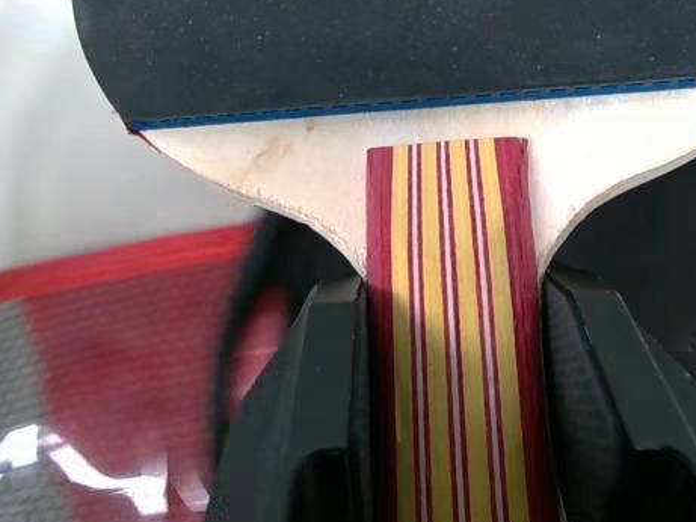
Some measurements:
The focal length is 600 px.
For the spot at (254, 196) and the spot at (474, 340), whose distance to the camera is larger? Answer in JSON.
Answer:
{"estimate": "spot at (254, 196)"}
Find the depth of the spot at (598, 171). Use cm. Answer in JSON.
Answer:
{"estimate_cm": 9.4}
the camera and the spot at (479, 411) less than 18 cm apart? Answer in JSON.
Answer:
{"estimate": true}
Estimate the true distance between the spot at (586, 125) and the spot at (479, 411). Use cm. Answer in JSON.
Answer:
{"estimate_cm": 5.1}
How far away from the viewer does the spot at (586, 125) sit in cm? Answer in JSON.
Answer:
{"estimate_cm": 9.6}
